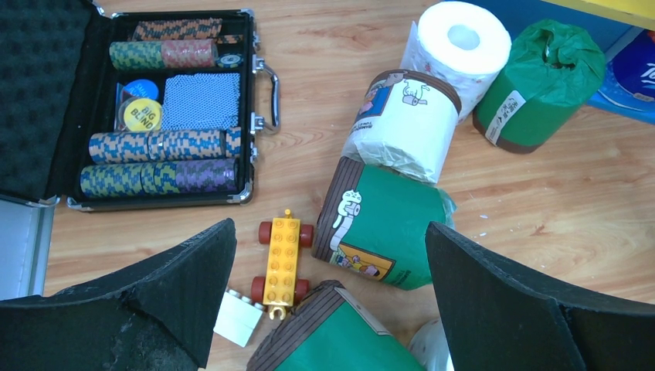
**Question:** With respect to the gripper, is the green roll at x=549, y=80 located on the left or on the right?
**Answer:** right

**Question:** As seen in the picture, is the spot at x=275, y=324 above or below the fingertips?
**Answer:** below

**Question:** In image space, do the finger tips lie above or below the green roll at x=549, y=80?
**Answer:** below

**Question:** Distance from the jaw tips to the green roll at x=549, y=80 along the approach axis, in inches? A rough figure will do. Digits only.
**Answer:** 9

